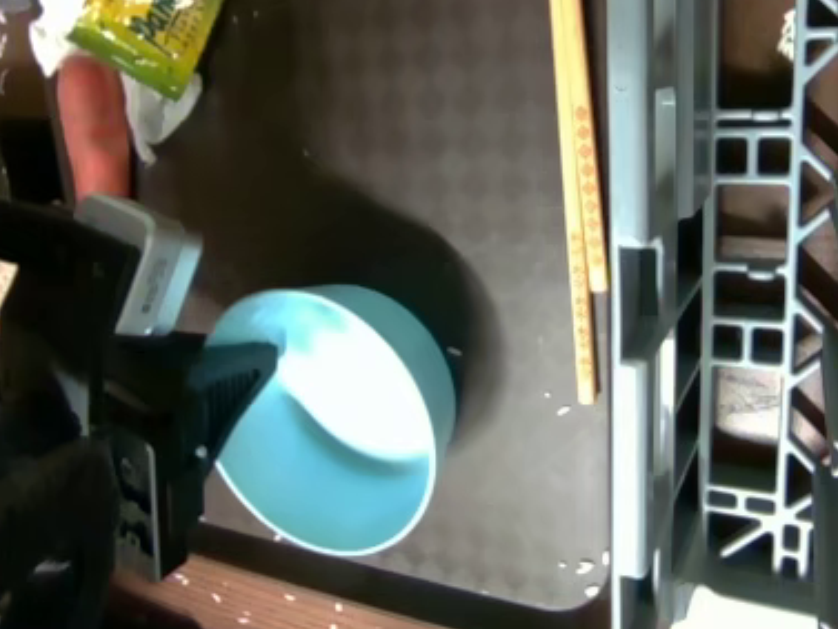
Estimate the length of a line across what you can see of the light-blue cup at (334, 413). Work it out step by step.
True size ≈ 12.2 cm
Endpoints: (324, 286), (347, 554)
Apparent size = √((347 − 324)² + (554 − 286)²) = 269 px
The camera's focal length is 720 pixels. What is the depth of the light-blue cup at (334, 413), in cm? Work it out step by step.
Depth = focal length × true size / apparent size = 720 × 12.2 / 269 = 32.7 cm
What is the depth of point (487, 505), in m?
0.331
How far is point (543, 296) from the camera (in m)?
0.296
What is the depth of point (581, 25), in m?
0.261
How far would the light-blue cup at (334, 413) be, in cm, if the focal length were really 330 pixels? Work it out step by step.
Depth = focal length × true size / apparent size = 330 × 12.2 / 269 = 15.0 cm
